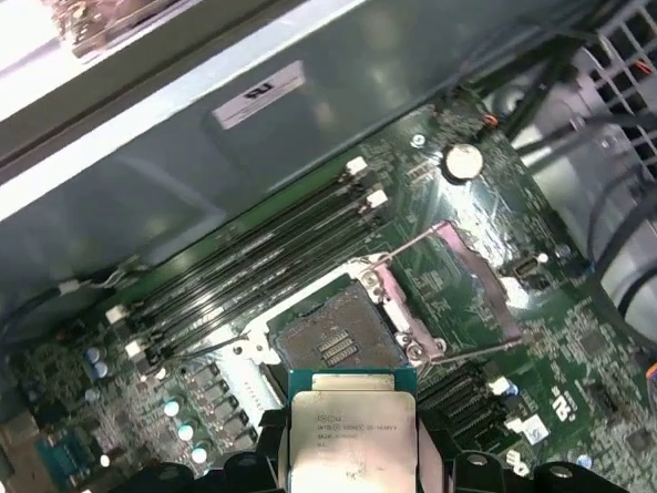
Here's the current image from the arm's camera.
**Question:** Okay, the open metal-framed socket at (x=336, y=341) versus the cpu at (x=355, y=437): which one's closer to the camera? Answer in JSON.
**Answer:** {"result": "cpu"}

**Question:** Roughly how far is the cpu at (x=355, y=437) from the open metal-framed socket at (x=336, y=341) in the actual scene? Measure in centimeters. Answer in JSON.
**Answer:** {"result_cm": 9.7}

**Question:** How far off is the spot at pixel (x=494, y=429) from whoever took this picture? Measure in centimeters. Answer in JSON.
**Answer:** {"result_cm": 22.5}

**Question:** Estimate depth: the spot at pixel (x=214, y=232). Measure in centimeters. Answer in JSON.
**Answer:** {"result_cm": 24.7}

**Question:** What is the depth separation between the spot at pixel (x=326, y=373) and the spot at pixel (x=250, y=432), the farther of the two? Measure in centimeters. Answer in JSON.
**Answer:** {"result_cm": 8.7}

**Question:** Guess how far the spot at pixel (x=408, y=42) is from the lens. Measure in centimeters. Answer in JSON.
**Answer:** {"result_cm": 16.4}

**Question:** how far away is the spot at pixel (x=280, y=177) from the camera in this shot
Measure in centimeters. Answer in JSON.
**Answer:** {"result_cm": 23.4}

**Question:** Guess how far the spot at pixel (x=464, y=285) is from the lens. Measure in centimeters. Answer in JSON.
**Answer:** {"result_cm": 24.3}

